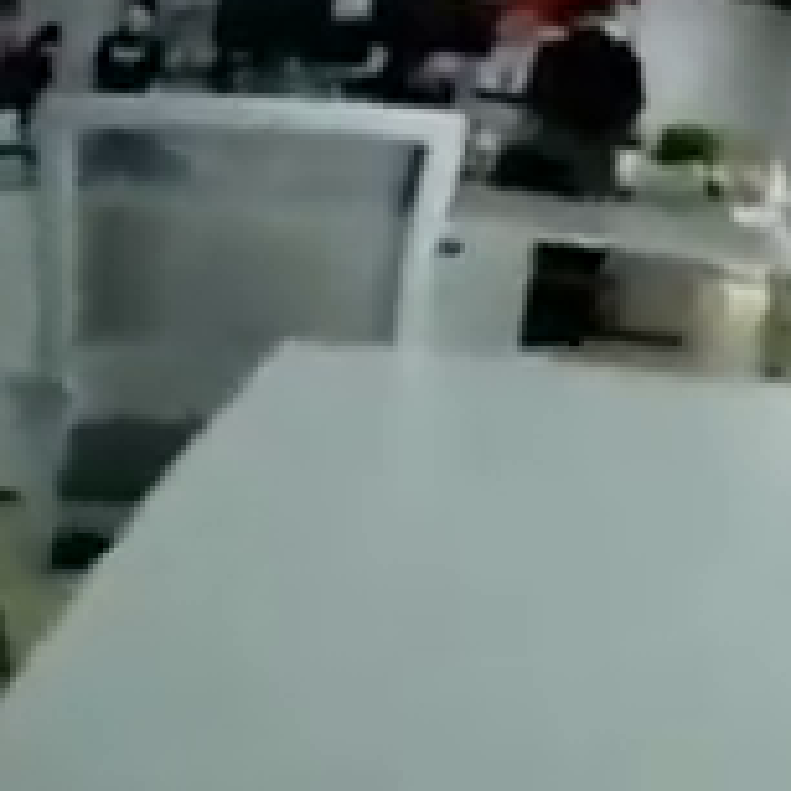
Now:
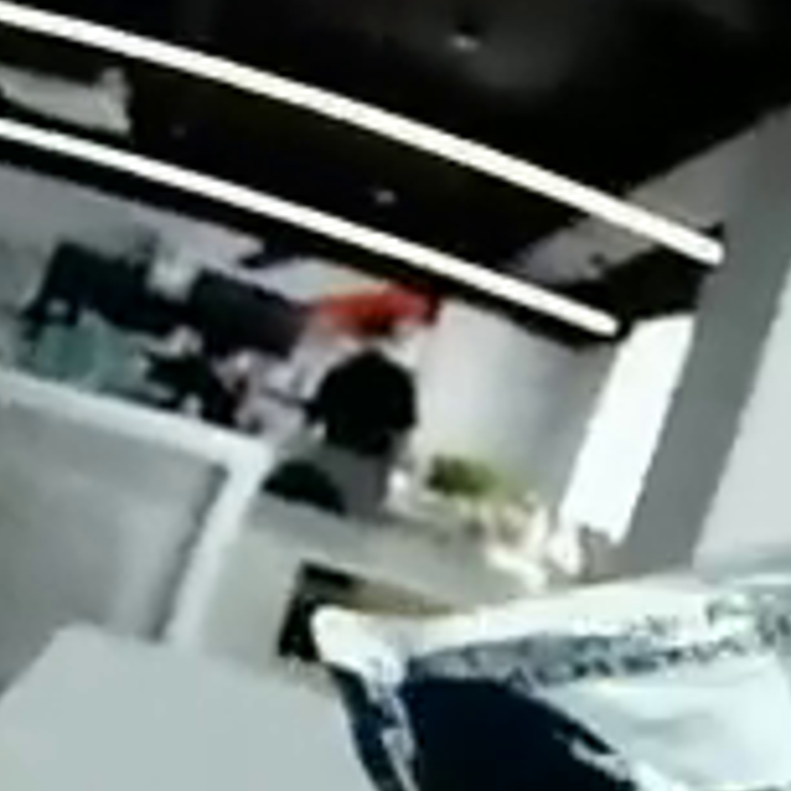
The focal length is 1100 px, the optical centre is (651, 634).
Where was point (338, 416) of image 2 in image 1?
[554, 103]
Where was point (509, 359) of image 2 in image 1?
[720, 22]
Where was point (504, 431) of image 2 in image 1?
[727, 93]
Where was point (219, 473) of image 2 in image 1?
[417, 153]
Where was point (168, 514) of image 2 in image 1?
[371, 209]
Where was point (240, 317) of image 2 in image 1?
[431, 25]
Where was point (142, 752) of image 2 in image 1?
[365, 461]
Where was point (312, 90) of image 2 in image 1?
out of view
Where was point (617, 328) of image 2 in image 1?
out of view
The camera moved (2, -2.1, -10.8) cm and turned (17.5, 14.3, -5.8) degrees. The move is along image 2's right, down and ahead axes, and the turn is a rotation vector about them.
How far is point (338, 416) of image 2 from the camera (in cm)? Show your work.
Match in image 1: (554, 103)
Lens distortion: too large to triangulate
Depth by eye: about 421.7 cm
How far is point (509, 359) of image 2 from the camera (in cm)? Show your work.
Match in image 1: (720, 22)
Lens distortion: too large to triangulate
Depth by eye: about 540.3 cm
